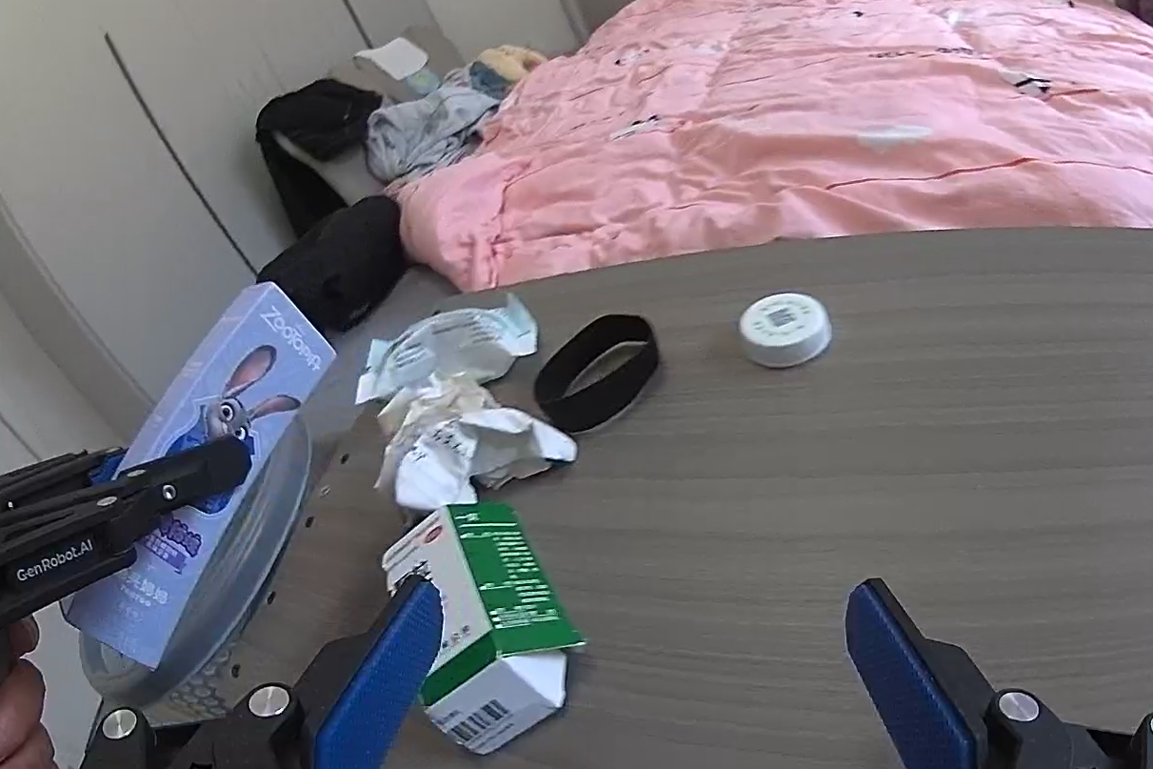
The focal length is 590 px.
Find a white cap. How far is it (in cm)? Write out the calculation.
Location: (785, 329)
Edge pixels: (742, 340), (828, 319)
Size in pixels = sqrt((828 - 742)^2 + (340 - 319)^2) = 89 px
Physical size ≈ 3.9 cm
Distance = focal length * physical size / size in pixels = 590 * 3.9 / 89 = 25.9 cm
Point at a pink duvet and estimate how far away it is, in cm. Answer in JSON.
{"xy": [917, 88], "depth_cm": 60.0}
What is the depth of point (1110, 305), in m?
0.203
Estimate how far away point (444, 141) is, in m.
1.422
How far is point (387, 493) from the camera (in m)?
0.241
